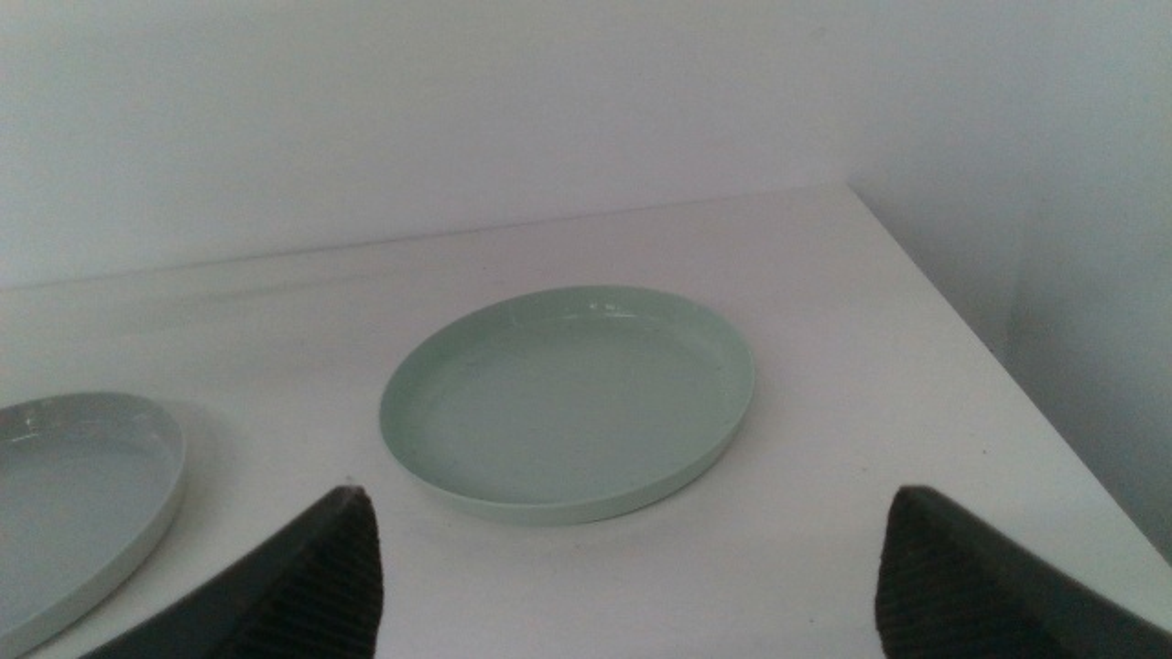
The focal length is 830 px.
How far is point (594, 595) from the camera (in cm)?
32.3
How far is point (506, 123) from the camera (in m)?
0.601
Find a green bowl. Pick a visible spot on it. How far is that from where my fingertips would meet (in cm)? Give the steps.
Where the fingertips would meet: pixel (632, 548), depth ≈ 11.9 cm
Green bowl: pixel (570, 403), depth ≈ 42.6 cm
Forward = object depth - fingertip depth = 42.6 - 11.9 = 30.7 cm
Right of the fingertips ≈ -1.5 cm
Down from the fingertips ≈ 0.8 cm
Distance = √(forward² + right² + down²) = √(30.7² + (-1.5)² + 0.8²) = 30.7 cm
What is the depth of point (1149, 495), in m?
0.514
